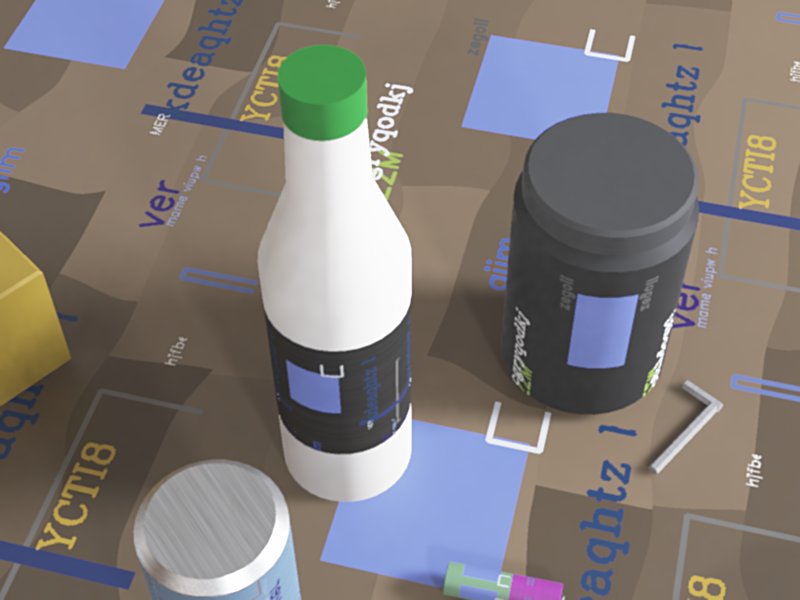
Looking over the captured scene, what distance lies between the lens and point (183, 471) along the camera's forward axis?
468 mm

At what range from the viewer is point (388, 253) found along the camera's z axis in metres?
0.506

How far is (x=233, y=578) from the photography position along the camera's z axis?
1.453 ft

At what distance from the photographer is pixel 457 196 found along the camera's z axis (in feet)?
2.407

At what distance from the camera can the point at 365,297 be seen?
50.6 centimetres

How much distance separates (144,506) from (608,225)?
216 millimetres

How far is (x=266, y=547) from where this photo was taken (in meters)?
0.449

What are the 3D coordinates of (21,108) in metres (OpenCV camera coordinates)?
(-0.220, -0.111, 0.780)

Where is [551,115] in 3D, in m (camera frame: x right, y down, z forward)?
(0.087, -0.106, 0.773)

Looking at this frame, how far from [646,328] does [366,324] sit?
0.144 m

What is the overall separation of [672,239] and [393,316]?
0.411 ft

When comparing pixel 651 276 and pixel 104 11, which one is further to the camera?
pixel 104 11

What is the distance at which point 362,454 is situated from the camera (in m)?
0.585

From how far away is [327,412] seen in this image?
55.8cm

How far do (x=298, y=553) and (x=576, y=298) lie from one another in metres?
0.167

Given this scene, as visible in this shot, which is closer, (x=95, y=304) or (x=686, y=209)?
(x=686, y=209)

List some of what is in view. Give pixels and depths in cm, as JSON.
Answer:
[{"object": "bottle", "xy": [336, 289], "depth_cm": 50.1}]
